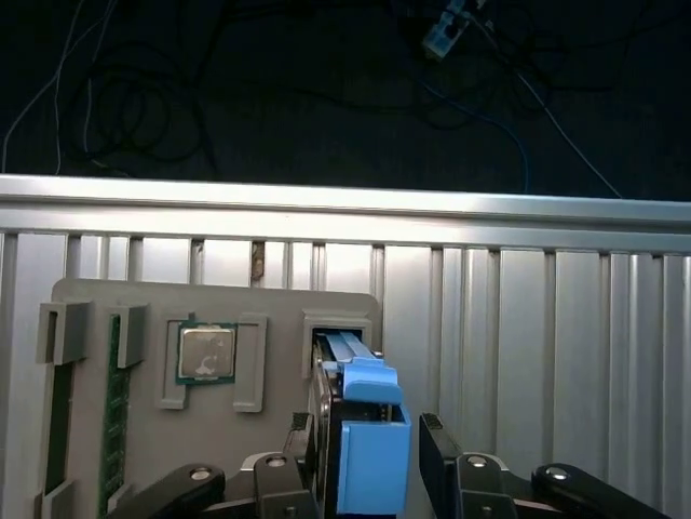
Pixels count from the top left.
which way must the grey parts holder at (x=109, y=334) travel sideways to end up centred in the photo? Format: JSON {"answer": "right"}
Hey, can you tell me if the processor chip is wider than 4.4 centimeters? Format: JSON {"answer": false}
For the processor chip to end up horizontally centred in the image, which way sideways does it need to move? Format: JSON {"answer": "right"}
